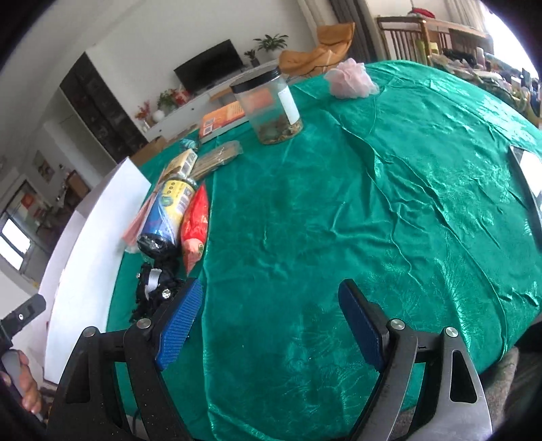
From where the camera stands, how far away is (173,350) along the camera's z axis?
0.07 m

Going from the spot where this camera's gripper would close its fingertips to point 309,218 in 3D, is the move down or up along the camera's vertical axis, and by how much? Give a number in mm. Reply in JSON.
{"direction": "up", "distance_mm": 42}

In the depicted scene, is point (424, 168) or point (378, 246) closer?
point (378, 246)

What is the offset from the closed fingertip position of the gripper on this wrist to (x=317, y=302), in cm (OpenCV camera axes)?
(3.7, 2.4, 2.1)

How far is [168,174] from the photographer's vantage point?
1.037 ft

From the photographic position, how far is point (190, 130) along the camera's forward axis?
97.12 inches

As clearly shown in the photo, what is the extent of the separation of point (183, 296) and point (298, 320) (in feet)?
0.30

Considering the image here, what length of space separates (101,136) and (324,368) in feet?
12.92

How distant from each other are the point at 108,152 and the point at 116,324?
3739 millimetres

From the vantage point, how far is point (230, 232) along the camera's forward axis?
23.9 cm

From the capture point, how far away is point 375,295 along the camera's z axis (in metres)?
0.13

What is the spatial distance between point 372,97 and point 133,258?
0.53 meters

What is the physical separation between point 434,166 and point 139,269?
0.42m

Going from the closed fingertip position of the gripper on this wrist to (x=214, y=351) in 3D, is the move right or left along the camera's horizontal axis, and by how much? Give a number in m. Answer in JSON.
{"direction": "left", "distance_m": 0.048}

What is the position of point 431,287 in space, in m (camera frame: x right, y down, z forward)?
(0.122, 0.047, 0.115)

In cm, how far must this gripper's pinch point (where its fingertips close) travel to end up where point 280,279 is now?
5.0

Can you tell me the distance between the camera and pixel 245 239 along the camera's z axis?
22.3 centimetres

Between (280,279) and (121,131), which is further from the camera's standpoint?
(121,131)

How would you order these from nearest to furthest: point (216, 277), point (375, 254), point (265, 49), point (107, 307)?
point (375, 254) → point (216, 277) → point (107, 307) → point (265, 49)

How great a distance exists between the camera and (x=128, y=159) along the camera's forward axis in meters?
0.41

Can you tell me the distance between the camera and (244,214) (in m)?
0.25

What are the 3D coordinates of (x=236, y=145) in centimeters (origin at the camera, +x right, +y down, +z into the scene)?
(-5.5, -13.6, 34.2)

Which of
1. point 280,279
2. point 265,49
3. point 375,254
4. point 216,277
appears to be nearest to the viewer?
point 375,254

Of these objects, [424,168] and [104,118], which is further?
[104,118]

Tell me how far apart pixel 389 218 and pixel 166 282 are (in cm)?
21.8

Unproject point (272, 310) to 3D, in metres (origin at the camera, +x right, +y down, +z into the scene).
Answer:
(0.003, 0.070, 0.161)

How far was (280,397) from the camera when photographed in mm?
112
